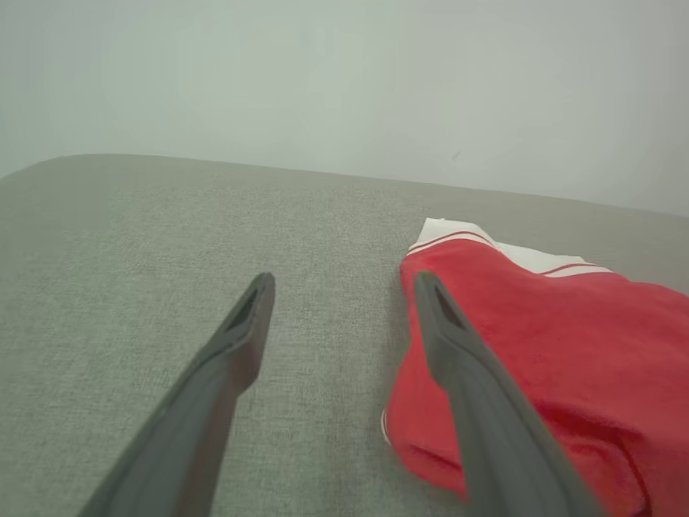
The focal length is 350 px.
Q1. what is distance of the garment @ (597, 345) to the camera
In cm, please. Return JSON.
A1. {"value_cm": 18.6}

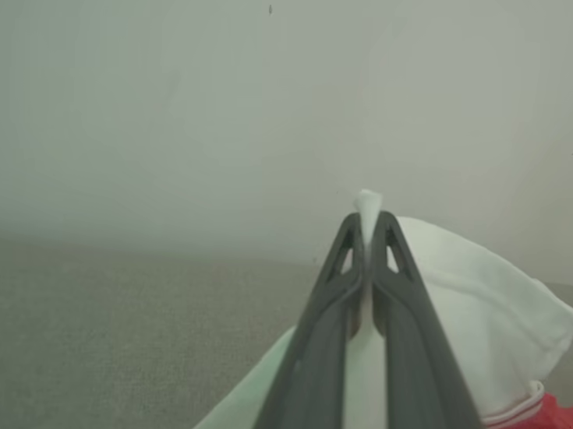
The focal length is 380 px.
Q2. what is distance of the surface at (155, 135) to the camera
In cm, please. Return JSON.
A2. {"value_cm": 49.0}

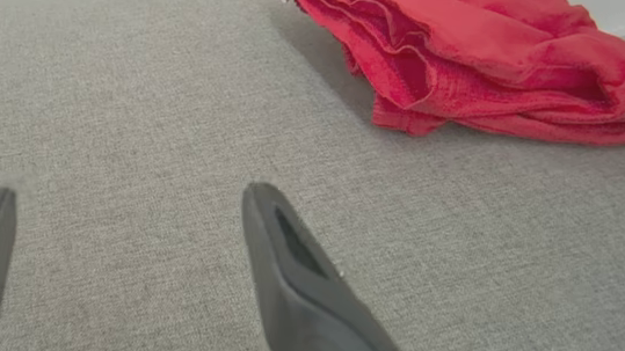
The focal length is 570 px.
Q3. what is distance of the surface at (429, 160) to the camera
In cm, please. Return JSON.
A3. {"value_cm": 26.4}

